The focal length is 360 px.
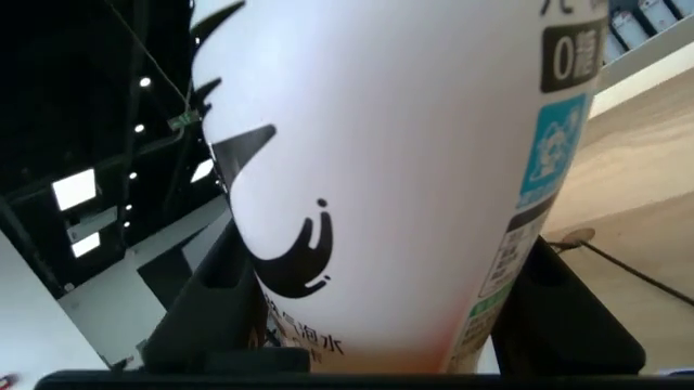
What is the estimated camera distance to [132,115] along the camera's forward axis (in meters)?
3.684

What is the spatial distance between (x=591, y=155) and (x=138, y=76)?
388.6cm

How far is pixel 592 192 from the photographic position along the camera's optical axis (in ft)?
1.595

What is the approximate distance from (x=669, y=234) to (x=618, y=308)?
0.115 m

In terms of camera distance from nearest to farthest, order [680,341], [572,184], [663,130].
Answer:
[680,341], [663,130], [572,184]

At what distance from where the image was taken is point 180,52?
3.452 meters

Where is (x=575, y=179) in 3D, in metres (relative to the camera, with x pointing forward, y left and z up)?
(0.493, -0.325, 0.021)

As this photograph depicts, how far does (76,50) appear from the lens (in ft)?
9.500

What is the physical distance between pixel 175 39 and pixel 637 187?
12.430ft

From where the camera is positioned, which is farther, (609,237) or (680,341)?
(609,237)

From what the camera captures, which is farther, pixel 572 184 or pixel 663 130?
pixel 572 184

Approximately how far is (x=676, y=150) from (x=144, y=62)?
389.6 cm

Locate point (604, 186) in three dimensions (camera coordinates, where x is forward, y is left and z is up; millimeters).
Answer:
(473, -352, 10)

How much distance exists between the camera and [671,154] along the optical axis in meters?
0.411

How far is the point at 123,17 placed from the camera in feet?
9.618

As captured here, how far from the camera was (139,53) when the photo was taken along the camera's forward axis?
323.7 centimetres

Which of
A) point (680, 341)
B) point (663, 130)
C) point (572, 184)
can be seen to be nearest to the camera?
point (680, 341)

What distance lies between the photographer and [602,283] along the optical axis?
385 millimetres

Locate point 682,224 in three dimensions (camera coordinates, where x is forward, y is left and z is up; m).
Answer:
(0.380, -0.368, -0.033)

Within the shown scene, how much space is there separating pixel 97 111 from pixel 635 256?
4151mm

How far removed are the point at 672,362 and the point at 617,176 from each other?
26.4 centimetres

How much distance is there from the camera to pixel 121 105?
3535mm

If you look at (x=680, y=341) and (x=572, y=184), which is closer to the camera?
(x=680, y=341)
